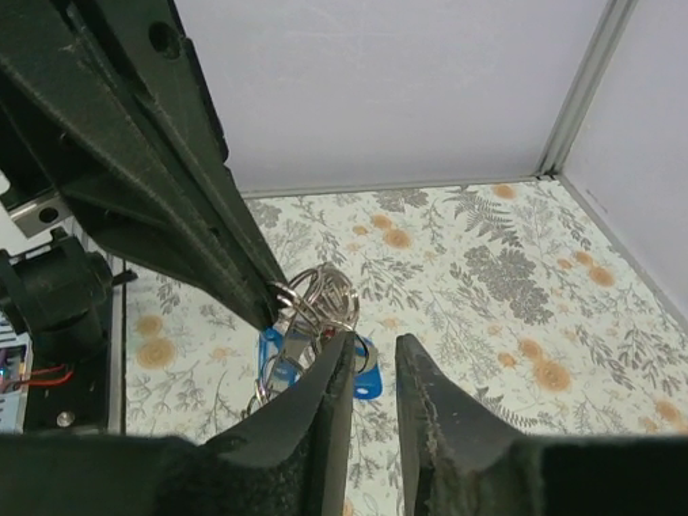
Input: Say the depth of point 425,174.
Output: About 93.2 cm
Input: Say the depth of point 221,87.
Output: About 73.9 cm
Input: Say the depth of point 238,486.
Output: About 4.3 cm
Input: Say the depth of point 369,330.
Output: About 63.3 cm
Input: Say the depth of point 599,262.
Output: About 77.3 cm
